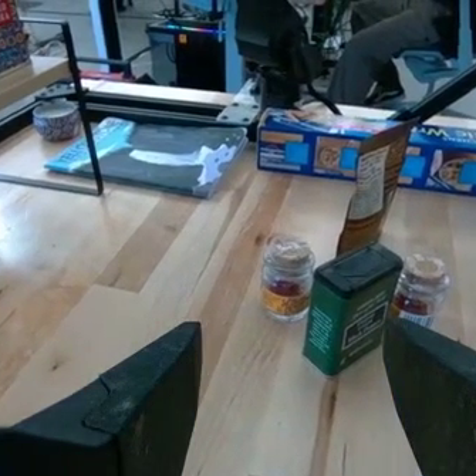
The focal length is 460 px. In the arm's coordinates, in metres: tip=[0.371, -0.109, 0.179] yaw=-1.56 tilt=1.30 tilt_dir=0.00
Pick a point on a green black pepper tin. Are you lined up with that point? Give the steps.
Green black pepper tin: pixel (354, 309)
Going straight down, the gripper lands: below the image
Error right in the image ≈ 0.062 m
Error up in the image ≈ 0.140 m
Image right, in the arm's axes = (cos(yaw), sin(yaw)) = (cos(-1.56), sin(-1.56)) = (0.011, -1.000)
Image up, in the arm's axes = (-sin(yaw), cos(yaw)) = (1.000, 0.011)
Move = error right * image right + error up * image up = 0.062 * (0.011, -1.000) + 0.140 * (1.000, 0.011) = (0.141, -0.060) m
Goal = tip + move = (0.371, -0.109) + (0.141, -0.060) = (0.512, -0.169) m
Length of the move = sqrt(0.141^2 + (-0.060)^2) = 0.153 m
Lined up (within 0.02 m)? 0.153 >= 0.02, so no
